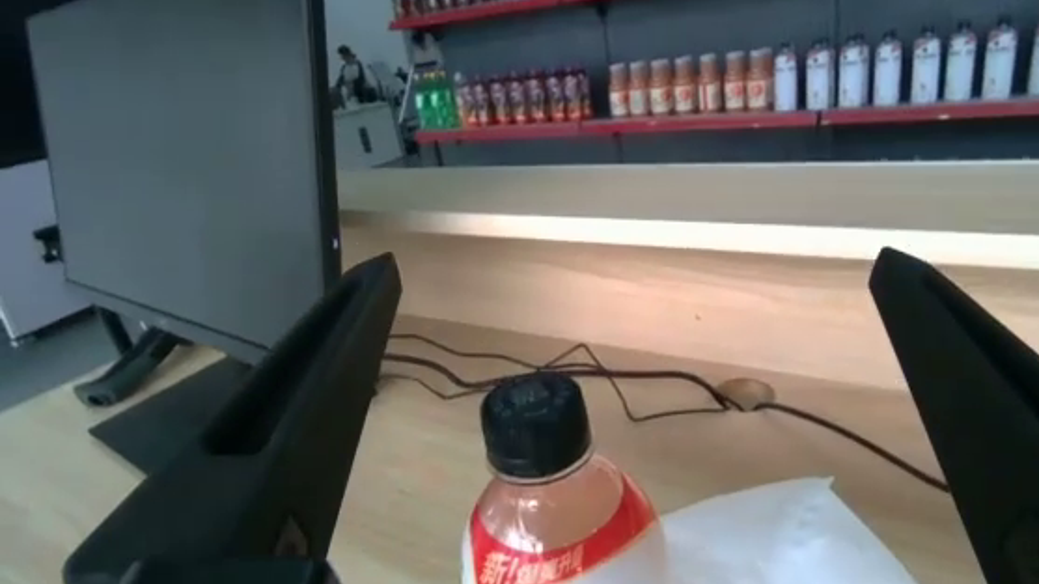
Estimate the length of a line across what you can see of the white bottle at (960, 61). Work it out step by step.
True size: about 18.9 cm
Edge pixels: (958, 100), (964, 22)
Size in the image = sqrt((964 - 958)^2 + (100 - 22)^2) = 78 px
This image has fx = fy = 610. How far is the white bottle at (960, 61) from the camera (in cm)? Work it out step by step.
Depth = focal length * true size / size in the image = 610 * 18.9 / 78 = 147.8 cm
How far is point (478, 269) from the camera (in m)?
0.60
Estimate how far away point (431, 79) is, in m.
1.99
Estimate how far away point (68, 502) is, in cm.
48.8
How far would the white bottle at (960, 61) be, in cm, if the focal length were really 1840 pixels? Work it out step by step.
Depth = focal length * true size / size in the image = 1840 * 18.9 / 78 = 445.8 cm
